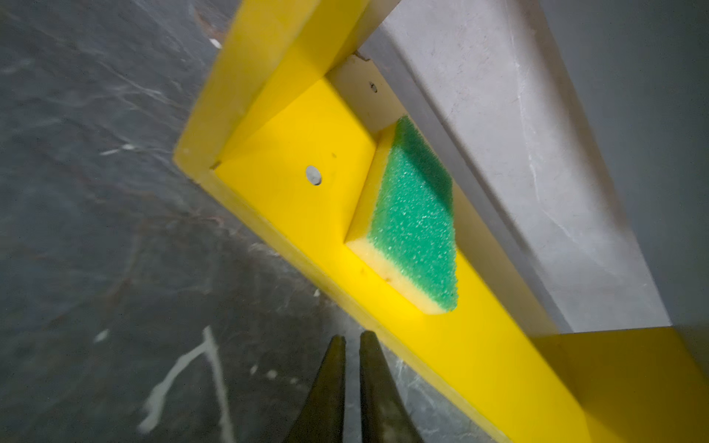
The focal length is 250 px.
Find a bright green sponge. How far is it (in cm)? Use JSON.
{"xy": [416, 226], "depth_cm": 13.8}
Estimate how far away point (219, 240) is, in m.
0.094
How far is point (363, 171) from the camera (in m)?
0.156
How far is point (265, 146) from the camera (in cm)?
10.9
